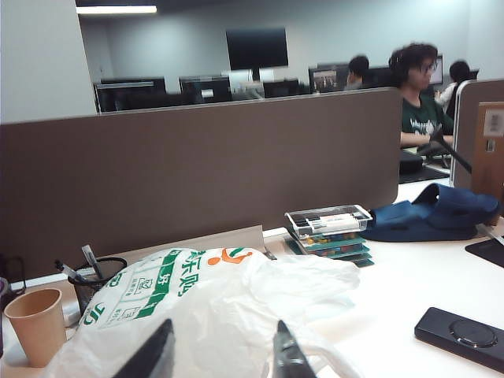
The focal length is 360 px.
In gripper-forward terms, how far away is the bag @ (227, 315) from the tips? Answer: About 7.0 inches
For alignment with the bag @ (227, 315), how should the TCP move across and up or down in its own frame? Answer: Left: 0.9 inches, down: 7.6 inches
